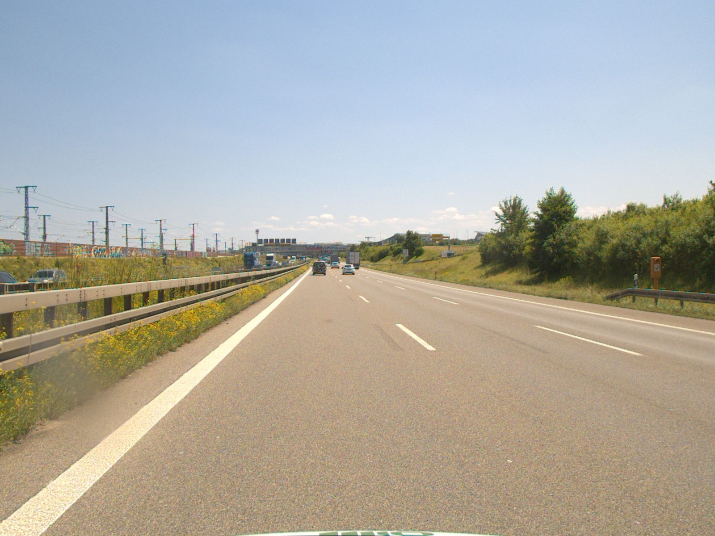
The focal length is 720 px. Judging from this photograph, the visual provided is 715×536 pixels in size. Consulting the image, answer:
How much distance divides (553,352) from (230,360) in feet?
19.0

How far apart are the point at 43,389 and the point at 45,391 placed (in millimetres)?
489

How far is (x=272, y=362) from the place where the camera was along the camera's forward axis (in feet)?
36.8

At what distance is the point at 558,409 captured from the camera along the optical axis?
7880mm

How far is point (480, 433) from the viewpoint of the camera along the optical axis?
21.8ft

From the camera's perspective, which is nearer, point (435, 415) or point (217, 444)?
point (217, 444)

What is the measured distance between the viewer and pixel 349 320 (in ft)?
65.0

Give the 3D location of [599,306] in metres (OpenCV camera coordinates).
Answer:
(9.55, 1.44, 28.77)

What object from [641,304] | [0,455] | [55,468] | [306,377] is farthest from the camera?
[641,304]

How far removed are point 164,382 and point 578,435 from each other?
5.14m

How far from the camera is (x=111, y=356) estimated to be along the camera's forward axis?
9088 mm

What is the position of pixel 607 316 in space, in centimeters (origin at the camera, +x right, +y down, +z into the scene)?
(792, 146, 2305)

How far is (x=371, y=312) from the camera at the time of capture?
2333cm

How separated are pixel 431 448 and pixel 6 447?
346cm

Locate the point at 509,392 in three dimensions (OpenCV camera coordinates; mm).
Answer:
(1839, 1448, 8828)

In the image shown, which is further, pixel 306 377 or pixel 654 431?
pixel 306 377

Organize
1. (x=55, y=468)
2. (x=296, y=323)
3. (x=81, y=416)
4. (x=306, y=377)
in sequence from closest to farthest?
(x=55, y=468) < (x=81, y=416) < (x=306, y=377) < (x=296, y=323)

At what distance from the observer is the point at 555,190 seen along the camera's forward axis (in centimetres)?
6510

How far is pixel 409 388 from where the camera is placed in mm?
9097

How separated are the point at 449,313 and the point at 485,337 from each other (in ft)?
24.6

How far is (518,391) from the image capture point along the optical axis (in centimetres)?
902

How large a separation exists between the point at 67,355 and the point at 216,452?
320cm

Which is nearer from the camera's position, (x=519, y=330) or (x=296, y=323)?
(x=519, y=330)
